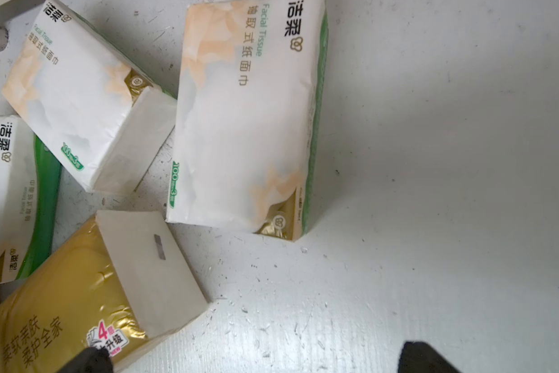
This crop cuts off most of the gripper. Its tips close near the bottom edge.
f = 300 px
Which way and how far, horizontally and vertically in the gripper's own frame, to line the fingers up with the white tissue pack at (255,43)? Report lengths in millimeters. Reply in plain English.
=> To center the white tissue pack at (255,43) on the tool axis, the gripper moves 4 mm right and 81 mm up.
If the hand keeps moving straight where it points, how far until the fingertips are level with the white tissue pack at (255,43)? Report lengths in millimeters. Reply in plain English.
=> The approach-axis offset between the TCP and the white tissue pack at (255,43) is 140 mm.
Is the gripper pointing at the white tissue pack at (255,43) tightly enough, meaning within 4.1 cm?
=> no
